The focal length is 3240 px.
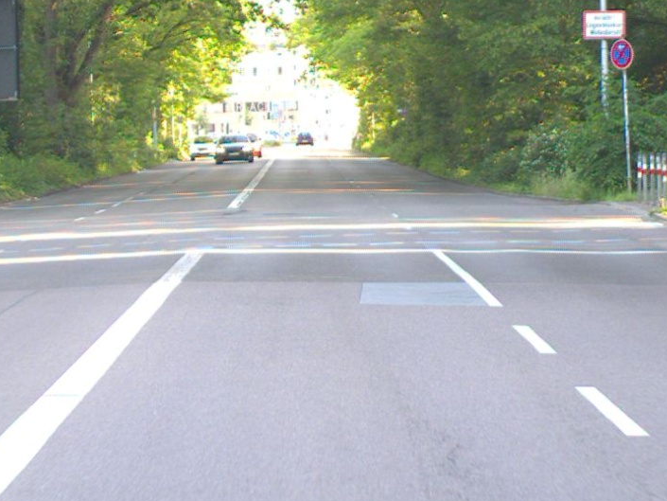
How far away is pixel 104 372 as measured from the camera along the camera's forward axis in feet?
66.8

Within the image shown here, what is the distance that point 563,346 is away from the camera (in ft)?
76.1

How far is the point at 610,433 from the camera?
16673 mm

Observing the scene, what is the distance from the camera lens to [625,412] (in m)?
17.9

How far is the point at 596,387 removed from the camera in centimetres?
1961

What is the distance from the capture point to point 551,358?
21.8m

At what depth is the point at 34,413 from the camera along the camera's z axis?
1754cm

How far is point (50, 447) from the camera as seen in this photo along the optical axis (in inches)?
614
